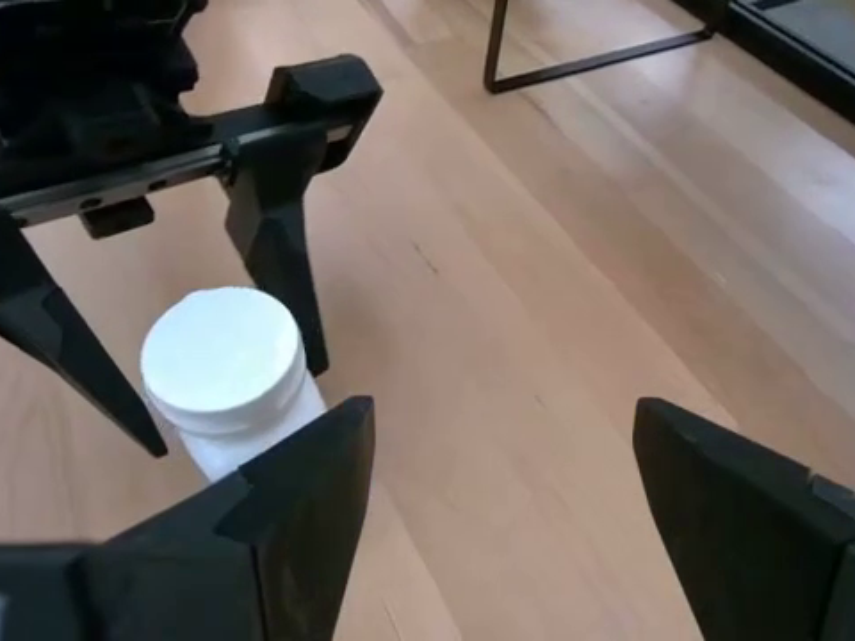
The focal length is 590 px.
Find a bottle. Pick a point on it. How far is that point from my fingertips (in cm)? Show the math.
Where the fingertips would meet: at (513, 420), depth ~ 10.9 cm
Bottle: at (230, 383), depth ~ 14.2 cm
Forward = object depth - fingertip depth = 14.2 - 10.9 = 3.3 cm
Right of the fingertips ~ -6.6 cm
Down from the fingertips ~ -0.3 cm
Total distance = sqrt(forward**2 + right**2 + down**2) = sqrt(3.3**2 + (-6.6)**2 + (-0.3)**2) = 7.4 cm
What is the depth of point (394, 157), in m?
0.33
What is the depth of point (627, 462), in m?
0.23
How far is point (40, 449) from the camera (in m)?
0.21
